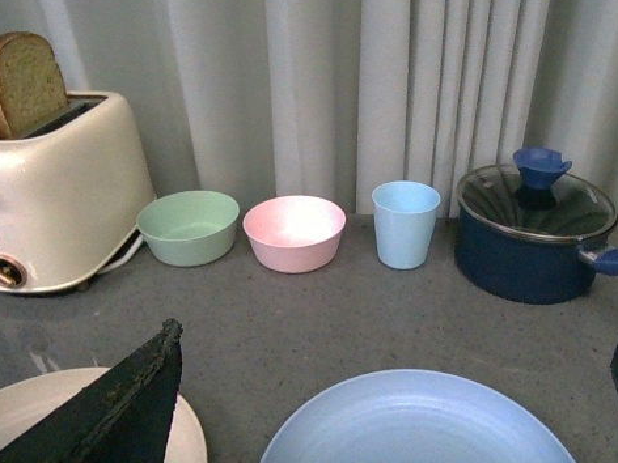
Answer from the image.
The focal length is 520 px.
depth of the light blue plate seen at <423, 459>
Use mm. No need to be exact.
374 millimetres.
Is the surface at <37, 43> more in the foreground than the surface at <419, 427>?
No.
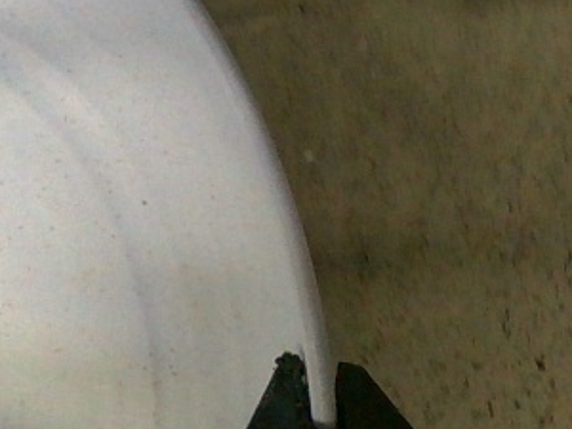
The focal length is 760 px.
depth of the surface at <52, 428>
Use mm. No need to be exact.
126 millimetres.
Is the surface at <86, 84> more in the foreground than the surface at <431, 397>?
Yes.
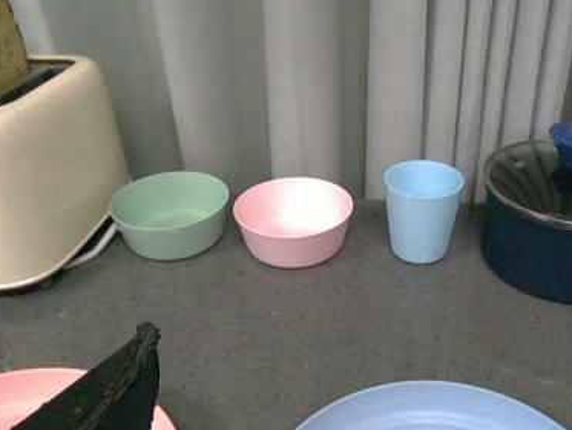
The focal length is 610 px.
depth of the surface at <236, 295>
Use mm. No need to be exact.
559 millimetres.
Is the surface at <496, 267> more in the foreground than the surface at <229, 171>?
Yes.
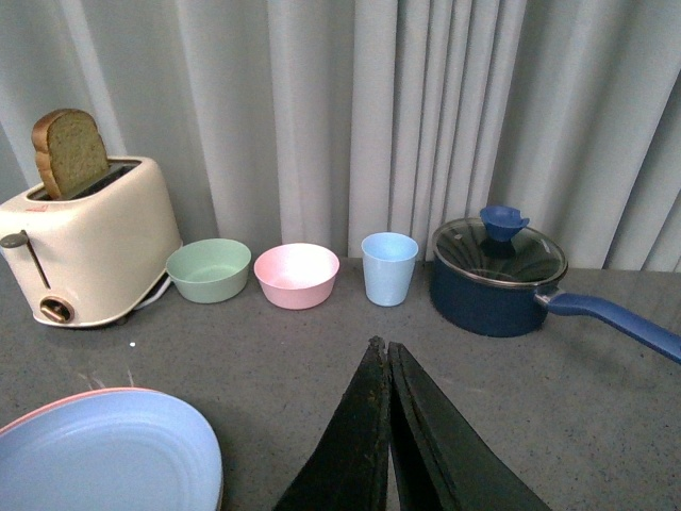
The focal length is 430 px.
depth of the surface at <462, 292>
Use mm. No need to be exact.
514 millimetres.
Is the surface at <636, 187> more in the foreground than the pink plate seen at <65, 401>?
No.
